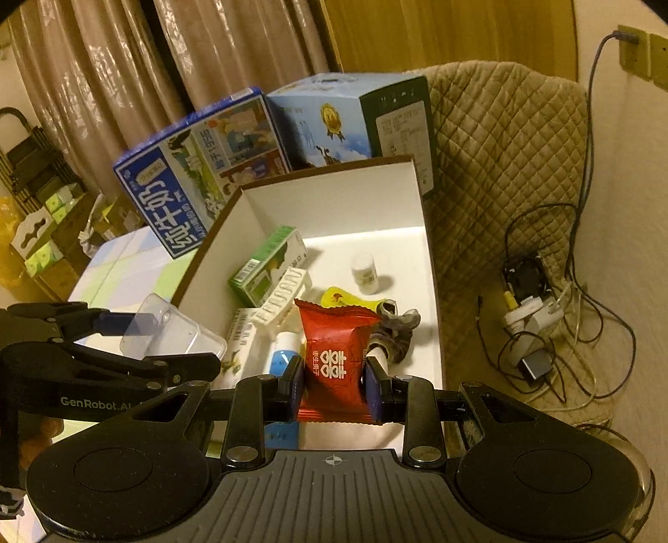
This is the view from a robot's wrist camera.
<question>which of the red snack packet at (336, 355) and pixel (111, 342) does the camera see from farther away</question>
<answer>pixel (111, 342)</answer>
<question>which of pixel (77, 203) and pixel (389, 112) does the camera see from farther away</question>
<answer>pixel (77, 203)</answer>
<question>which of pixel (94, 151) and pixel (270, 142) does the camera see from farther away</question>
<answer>pixel (94, 151)</answer>
